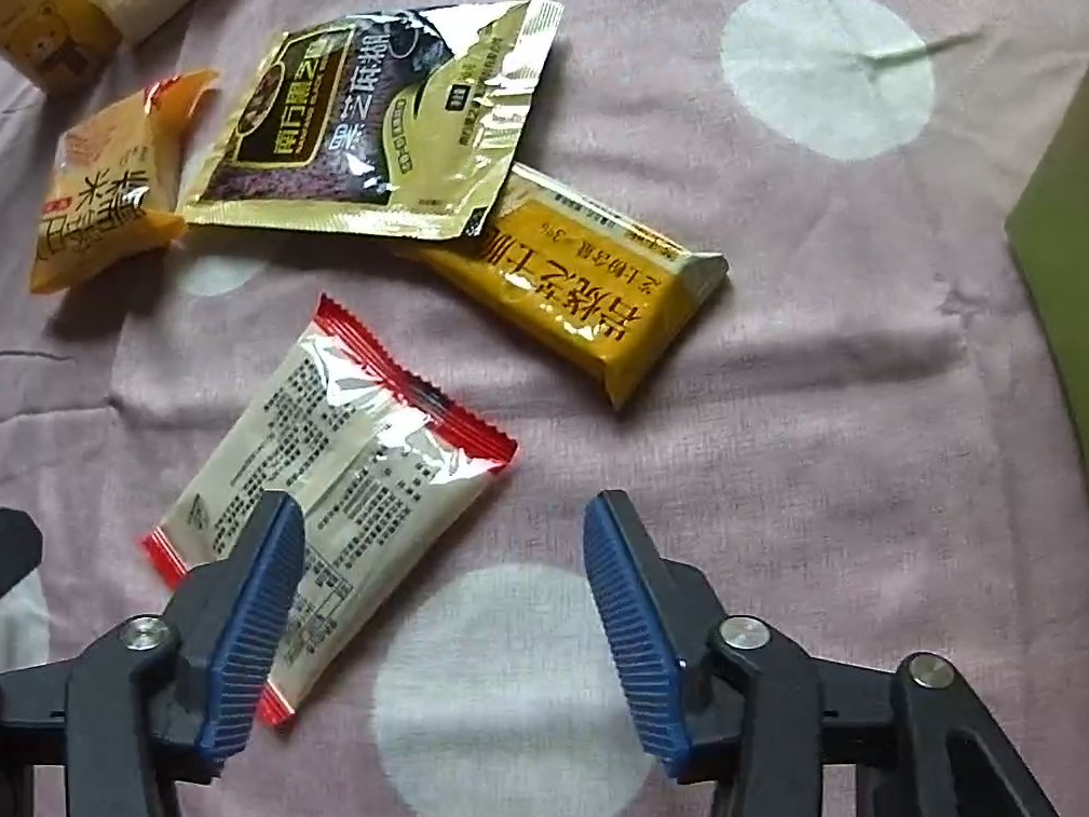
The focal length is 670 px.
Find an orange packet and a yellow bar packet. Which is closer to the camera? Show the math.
Orange packet: at (113, 190), depth ≈ 21.6 cm
Yellow bar packet: at (583, 287), depth ≈ 15.5 cm
Comparison: 15.5 < 21.6
Answer: yellow bar packet
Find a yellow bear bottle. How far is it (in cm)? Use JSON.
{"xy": [22, 7], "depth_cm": 26.7}
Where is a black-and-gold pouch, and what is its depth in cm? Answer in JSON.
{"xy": [378, 125], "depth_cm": 20.1}
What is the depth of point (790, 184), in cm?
15.3
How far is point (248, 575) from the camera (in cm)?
9.2
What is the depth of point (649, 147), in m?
0.173
